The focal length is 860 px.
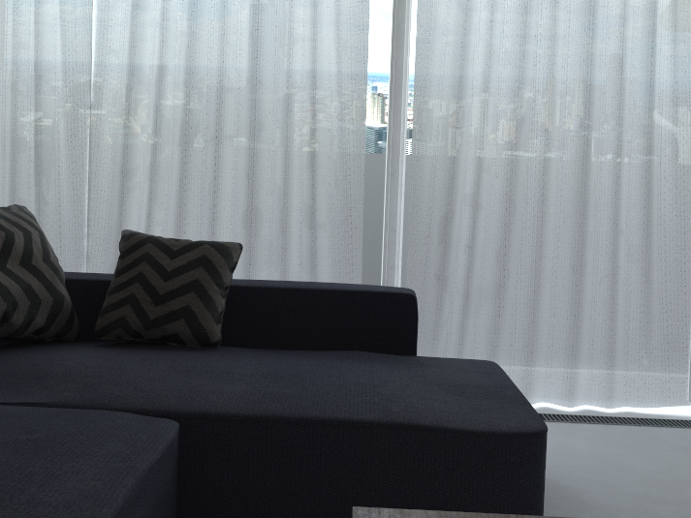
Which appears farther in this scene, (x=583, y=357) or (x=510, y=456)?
(x=583, y=357)

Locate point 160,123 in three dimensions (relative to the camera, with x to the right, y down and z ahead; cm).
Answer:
(-74, -54, 340)

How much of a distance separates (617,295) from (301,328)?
4.37ft

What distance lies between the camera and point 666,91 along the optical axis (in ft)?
10.9

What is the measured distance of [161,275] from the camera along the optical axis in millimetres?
2668

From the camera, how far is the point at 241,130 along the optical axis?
11.3 feet

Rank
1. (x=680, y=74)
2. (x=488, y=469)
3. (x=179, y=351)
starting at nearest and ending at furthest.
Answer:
1. (x=488, y=469)
2. (x=179, y=351)
3. (x=680, y=74)

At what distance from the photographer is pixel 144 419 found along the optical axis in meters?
1.91

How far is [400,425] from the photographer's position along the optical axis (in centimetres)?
196

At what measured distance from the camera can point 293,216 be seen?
3430 millimetres

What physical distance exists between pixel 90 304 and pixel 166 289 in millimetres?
333

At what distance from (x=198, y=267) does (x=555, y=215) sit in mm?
1484

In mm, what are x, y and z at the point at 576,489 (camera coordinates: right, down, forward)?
(652, 652, 2464)

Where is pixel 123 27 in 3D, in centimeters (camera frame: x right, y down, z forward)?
(-90, -94, 342)

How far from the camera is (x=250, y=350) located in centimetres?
263

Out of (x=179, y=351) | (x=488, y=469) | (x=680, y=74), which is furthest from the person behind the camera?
(x=680, y=74)

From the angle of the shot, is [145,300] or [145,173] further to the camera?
[145,173]

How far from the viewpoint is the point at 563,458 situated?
2754 millimetres

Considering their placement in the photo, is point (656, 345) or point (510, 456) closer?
point (510, 456)

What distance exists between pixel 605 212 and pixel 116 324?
191cm

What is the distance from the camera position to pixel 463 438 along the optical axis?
1.96 m

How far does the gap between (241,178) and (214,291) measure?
2.89 feet

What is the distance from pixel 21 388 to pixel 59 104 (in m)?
1.68
